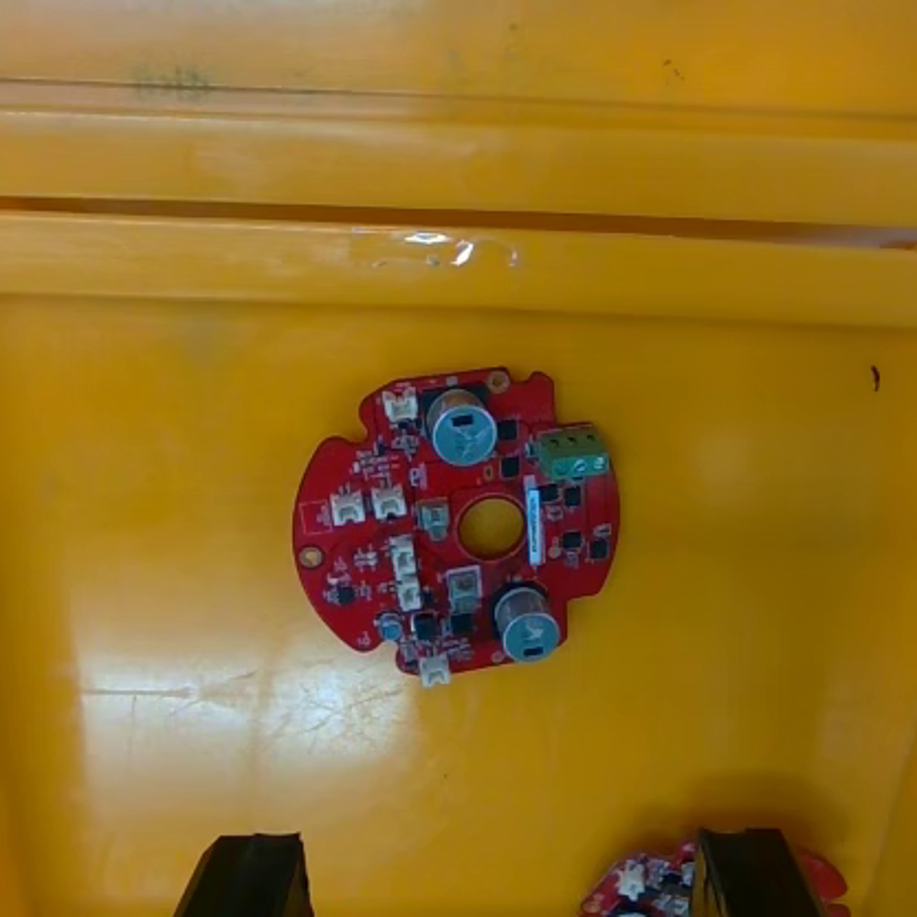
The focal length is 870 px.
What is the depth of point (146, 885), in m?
0.300
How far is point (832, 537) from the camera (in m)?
0.258
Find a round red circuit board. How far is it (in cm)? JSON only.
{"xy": [379, 539], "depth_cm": 23.6}
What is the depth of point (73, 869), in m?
0.296
